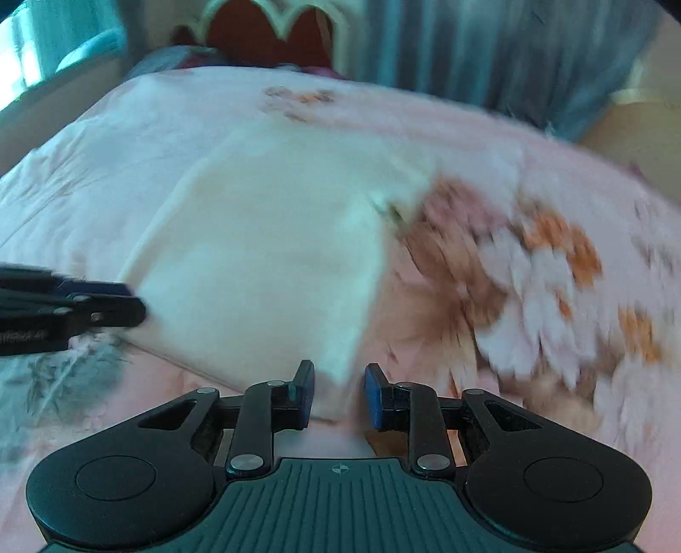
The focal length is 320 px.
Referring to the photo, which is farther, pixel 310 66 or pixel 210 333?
pixel 310 66

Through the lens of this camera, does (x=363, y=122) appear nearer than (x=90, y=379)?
No

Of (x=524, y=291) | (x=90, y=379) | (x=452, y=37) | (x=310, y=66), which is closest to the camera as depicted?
(x=90, y=379)

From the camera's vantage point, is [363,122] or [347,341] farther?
[363,122]

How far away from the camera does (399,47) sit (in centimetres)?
112.3

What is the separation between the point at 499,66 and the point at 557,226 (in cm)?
129.6

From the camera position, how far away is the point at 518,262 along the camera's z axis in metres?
0.198

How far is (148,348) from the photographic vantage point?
149 mm

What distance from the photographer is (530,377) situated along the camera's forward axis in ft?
0.474

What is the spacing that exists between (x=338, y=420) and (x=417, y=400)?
0.049m

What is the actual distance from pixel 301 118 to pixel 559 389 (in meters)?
0.374

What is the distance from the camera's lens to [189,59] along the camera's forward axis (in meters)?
1.262

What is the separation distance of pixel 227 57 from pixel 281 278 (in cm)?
205.8

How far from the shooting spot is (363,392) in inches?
5.13

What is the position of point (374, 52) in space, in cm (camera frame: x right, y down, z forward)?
(15.6, -116.6, 120.3)

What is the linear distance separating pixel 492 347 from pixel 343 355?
8.0 cm

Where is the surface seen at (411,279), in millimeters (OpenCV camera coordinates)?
(41, -8, 181)

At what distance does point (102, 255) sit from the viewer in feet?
0.637

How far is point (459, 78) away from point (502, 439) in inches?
62.17

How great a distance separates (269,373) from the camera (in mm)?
145

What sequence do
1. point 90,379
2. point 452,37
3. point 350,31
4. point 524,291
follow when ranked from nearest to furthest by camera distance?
point 90,379 → point 524,291 → point 452,37 → point 350,31

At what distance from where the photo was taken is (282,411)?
8.7 centimetres

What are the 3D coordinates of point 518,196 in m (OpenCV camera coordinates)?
(0.170, -0.094, 0.261)
